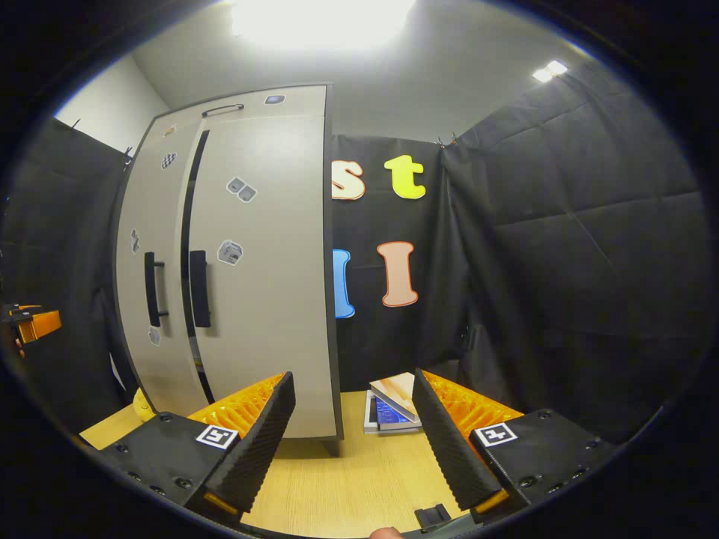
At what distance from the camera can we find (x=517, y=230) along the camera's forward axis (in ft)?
2.348

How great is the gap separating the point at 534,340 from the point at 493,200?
2.113 ft

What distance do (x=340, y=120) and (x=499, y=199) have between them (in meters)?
1.051

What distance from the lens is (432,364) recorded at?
1.104 meters

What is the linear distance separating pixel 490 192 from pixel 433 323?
75.5 cm

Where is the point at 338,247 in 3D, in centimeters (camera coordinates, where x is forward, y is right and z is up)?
(105.8, -9.1, 11.2)

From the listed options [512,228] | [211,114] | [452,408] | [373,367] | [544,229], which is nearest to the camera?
[452,408]

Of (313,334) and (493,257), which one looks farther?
(493,257)

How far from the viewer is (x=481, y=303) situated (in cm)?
101.3

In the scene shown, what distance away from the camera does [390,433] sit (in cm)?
59.5

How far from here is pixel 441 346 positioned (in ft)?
3.638

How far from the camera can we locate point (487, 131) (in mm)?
802

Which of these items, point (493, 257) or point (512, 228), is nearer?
point (512, 228)

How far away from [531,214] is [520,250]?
0.151 metres

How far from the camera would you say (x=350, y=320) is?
1.041 m

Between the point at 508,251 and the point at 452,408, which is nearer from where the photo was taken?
the point at 452,408

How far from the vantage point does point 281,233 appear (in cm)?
41.1

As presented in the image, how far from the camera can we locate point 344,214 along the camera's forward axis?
1.085 metres

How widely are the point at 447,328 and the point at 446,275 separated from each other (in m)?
0.300

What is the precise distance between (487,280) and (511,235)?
0.269 meters

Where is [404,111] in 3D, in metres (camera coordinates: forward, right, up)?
(1.257, 0.310, 1.205)

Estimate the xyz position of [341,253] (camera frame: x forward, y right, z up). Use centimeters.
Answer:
(101.6, -7.8, 7.8)

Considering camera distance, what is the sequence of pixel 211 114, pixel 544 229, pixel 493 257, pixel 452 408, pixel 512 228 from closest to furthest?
pixel 452 408, pixel 211 114, pixel 544 229, pixel 512 228, pixel 493 257
